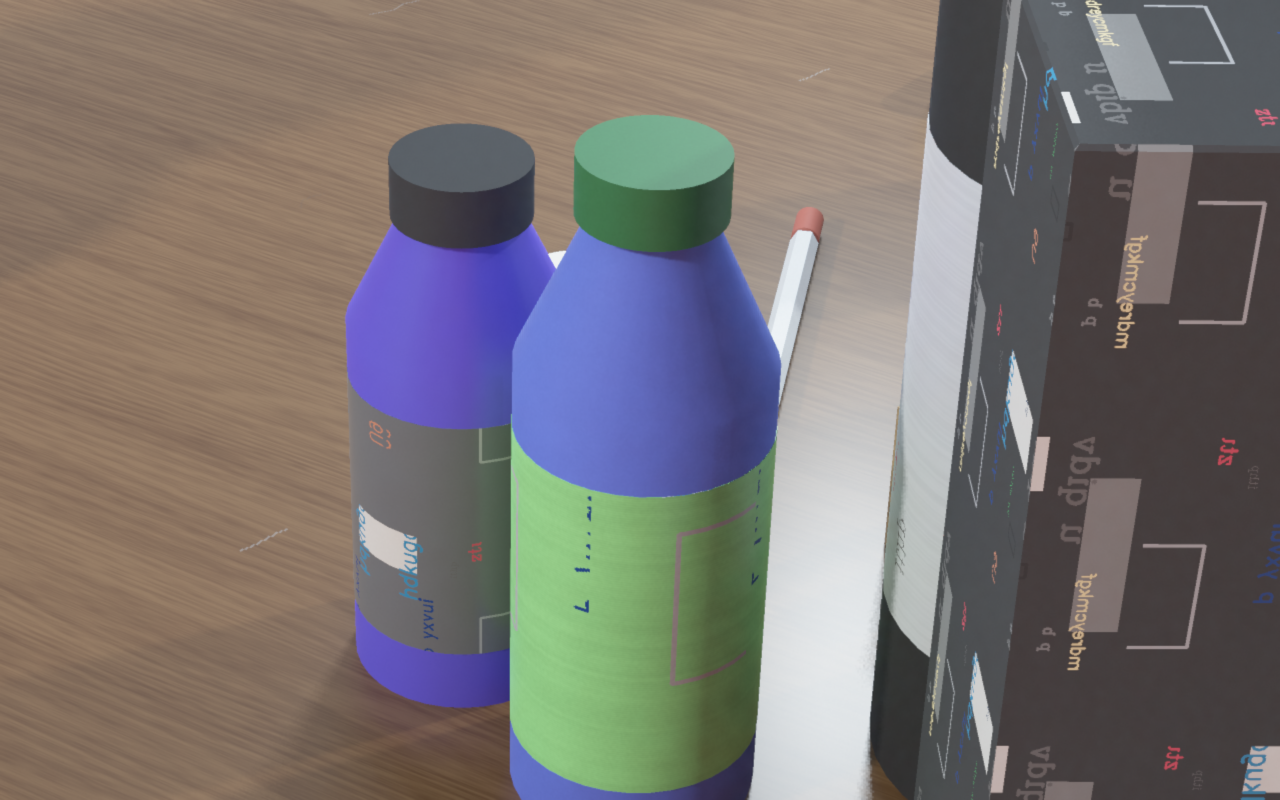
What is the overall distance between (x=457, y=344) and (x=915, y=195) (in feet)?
0.934

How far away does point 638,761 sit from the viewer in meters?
0.558

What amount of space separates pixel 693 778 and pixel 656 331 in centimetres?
10.5

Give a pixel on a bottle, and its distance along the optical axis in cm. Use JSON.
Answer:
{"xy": [641, 484], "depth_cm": 52.1}

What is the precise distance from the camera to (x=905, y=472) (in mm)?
556

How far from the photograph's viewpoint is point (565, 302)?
20.44 inches

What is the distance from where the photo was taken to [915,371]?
543 millimetres

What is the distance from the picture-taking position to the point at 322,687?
2.008 feet

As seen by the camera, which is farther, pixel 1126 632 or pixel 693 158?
pixel 693 158

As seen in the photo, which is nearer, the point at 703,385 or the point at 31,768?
the point at 703,385

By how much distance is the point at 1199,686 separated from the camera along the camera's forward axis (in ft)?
1.503

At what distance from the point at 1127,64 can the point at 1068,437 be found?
0.059 metres

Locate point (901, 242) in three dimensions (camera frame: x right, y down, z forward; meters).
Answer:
(0.075, -0.045, 0.789)

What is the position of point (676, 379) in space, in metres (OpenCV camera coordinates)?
(0.007, -0.004, 0.514)

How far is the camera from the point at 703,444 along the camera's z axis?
519 millimetres

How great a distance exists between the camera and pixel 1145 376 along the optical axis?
42.4 cm

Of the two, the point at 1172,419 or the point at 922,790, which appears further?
the point at 922,790

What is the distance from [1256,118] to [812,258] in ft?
1.188
